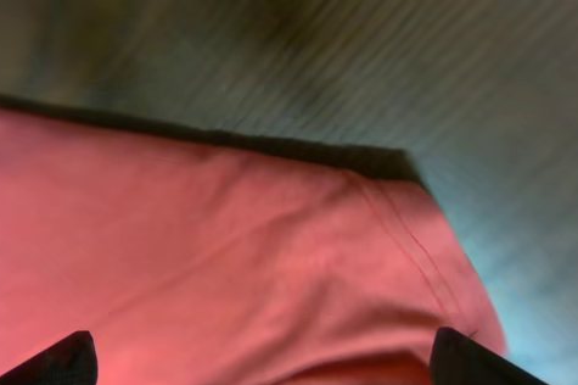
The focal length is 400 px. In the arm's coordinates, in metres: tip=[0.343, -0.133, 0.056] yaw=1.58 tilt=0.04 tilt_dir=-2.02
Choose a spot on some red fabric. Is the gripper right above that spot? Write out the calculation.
Red fabric: at (262, 275)
Going straight down, the gripper lands at: (267, 239)
Offset right in the image ≈ -0.002 m
Offset up in the image ≈ -0.018 m
Image right, in the arm's axes = (cos(yaw), sin(yaw)) = (cos(1.58), sin(1.58)) = (-0.009, 1.000)
Image up, in the arm's axes = (-sin(yaw), cos(yaw)) = (-1.000, -0.009)
Move = offset right × image right + offset up × image up = -0.002 × (-0.009, 1.000) + (-0.018) × (-1.000, -0.009) = (0.018, -0.002) m
New position = tip + move = (0.343, -0.133) + (0.018, -0.002) = (0.361, -0.135) m
Distance to move = √(0.018² + (-0.002)²) = 0.018 m
Lined up (within 0.02 m)? 0.018 < 0.02, so yes
